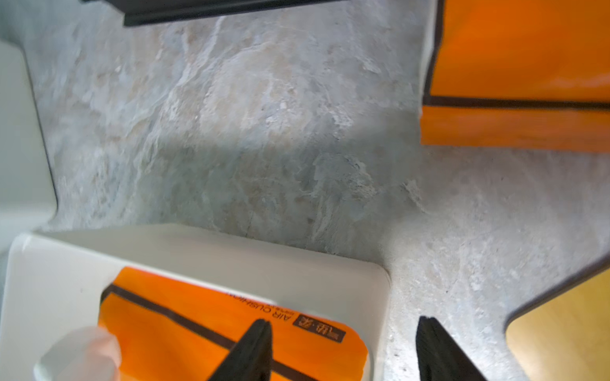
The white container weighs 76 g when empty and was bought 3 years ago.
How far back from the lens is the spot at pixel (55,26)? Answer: 31.5 centimeters.
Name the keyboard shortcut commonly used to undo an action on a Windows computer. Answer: Ctrl+Z
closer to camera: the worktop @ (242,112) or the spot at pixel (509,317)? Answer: The spot at pixel (509,317).
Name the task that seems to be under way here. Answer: Picking or placing orange items
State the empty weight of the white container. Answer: The white container weighs 76 g when empty.
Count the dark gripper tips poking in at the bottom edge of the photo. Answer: Two
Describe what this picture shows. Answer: A marbled grey surface holds a white container with an orange, dark-striped item inside, a similar orange item at the upper right, and a yellowish object at the lower right.
